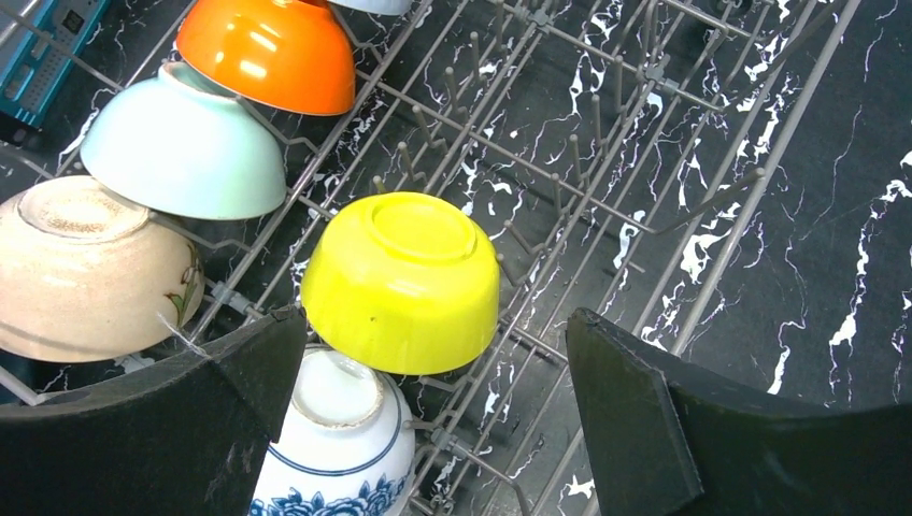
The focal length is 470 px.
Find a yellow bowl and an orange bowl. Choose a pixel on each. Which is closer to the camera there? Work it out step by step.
Yellow bowl: pixel (400, 285), depth ≈ 21.7 cm
Orange bowl: pixel (267, 47), depth ≈ 27.8 cm
Depths: 21.7 < 27.8
Answer: yellow bowl
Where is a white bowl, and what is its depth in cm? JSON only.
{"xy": [337, 464], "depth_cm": 20.9}
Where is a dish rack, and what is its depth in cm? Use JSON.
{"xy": [713, 88], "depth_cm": 39.3}
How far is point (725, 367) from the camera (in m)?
0.353
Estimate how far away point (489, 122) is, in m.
0.395
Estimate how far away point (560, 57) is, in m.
0.403
